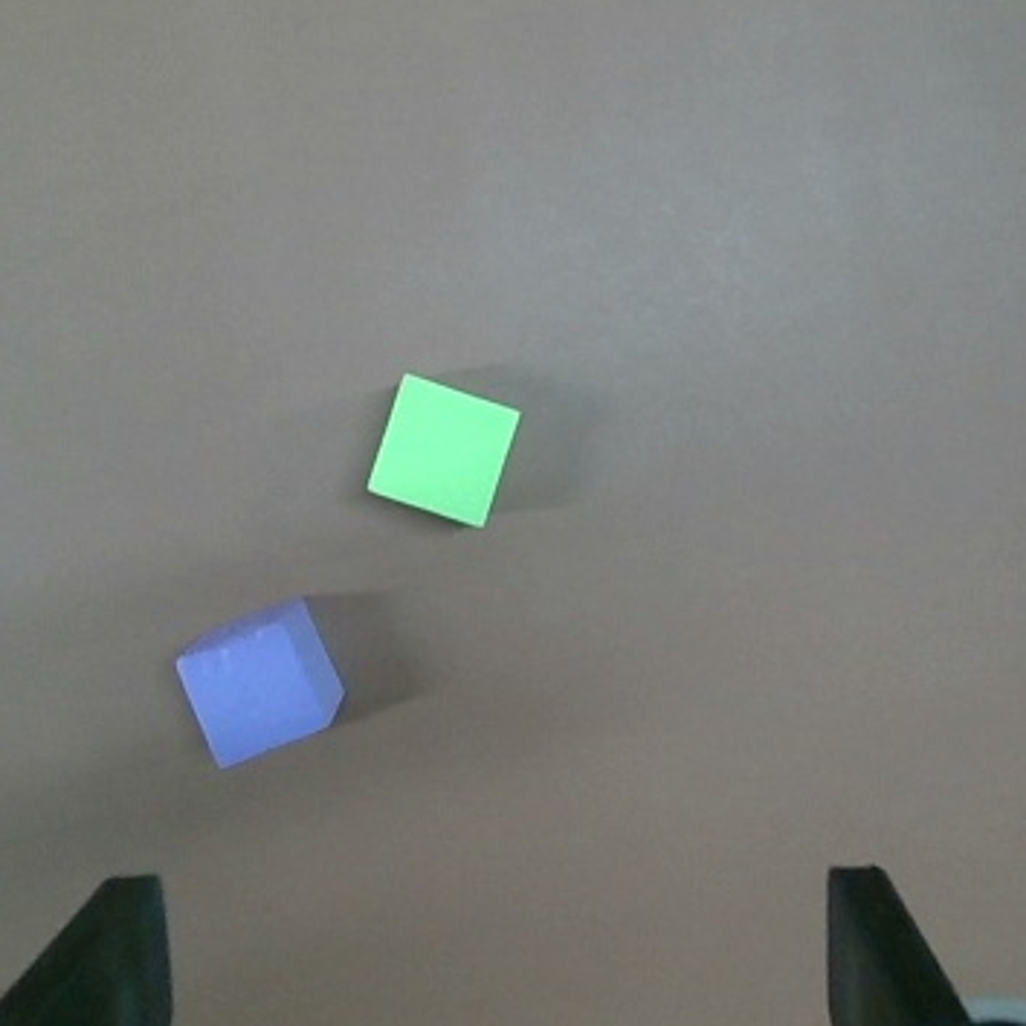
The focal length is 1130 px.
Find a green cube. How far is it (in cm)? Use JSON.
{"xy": [441, 456], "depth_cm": 55.2}
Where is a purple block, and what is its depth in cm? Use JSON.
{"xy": [262, 682], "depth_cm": 55.2}
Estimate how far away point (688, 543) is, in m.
0.621
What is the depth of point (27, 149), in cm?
58.9
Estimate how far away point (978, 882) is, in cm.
64.5
